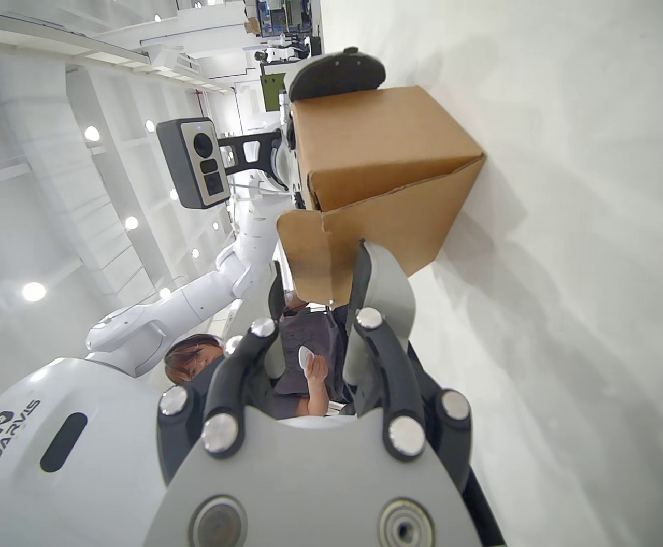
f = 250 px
Operator: Of the two, pixel x=149, y=106 and pixel x=87, y=73, which is closest to the camera?
Robot: That would be pixel x=87, y=73.
Operator: Estimate the camera's range to pixel x=121, y=464. Use cm.
Robot: About 26.6 centimetres from the camera.
Operator: How far off is pixel x=303, y=29 from whoever took this picture in cm?
Robot: Around 408.9 centimetres.
